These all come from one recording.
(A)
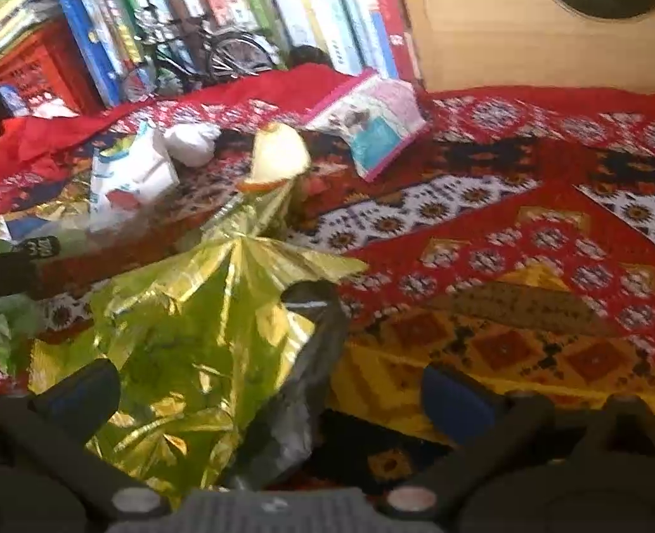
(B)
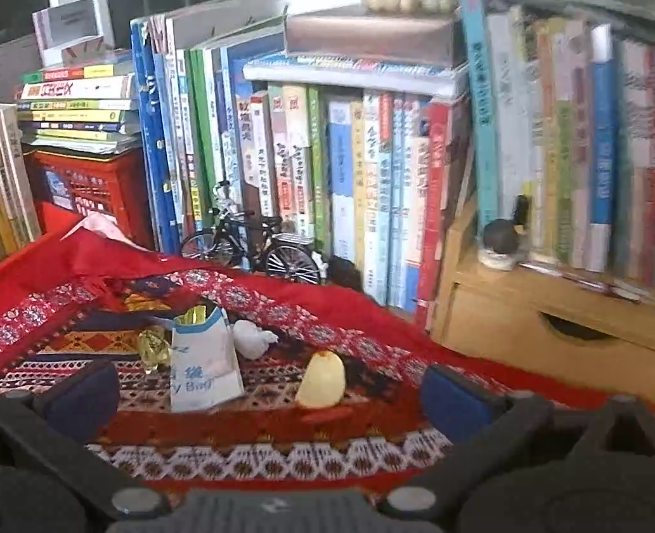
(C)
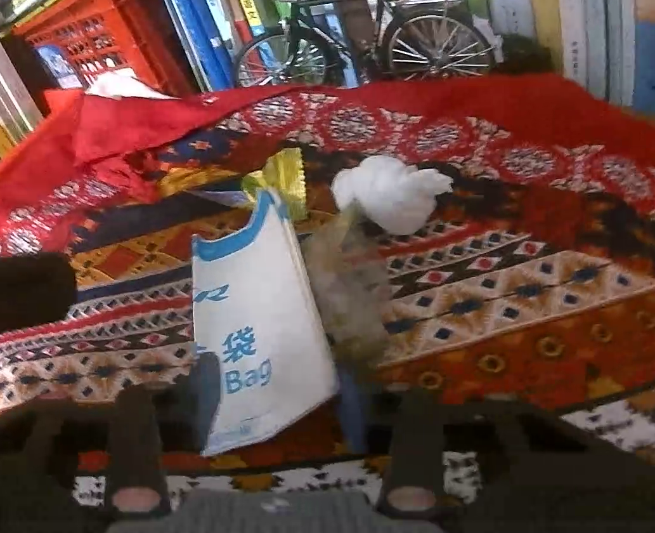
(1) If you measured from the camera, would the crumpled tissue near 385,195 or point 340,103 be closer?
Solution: The crumpled tissue near 385,195
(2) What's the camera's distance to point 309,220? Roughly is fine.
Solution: 23 cm
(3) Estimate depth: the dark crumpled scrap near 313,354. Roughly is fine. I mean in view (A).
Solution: 13 cm
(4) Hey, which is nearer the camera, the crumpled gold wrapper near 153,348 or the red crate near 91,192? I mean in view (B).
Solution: The crumpled gold wrapper
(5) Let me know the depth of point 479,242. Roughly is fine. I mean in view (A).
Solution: 20 cm
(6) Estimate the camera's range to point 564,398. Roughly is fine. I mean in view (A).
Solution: 14 cm
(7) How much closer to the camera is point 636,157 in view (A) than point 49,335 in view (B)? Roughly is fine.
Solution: 24 cm
